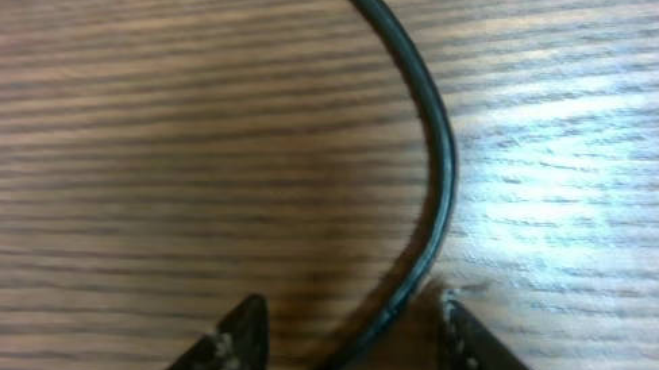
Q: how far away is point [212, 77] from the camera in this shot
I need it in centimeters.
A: Roughly 11.3 centimeters.
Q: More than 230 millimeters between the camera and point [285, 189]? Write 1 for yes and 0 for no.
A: 0
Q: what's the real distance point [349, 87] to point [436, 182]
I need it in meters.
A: Roughly 0.031 meters.
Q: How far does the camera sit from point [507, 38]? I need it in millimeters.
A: Roughly 98 millimeters.
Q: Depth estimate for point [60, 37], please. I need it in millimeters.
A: Roughly 121 millimeters.
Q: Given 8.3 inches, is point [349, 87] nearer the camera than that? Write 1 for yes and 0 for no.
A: 1
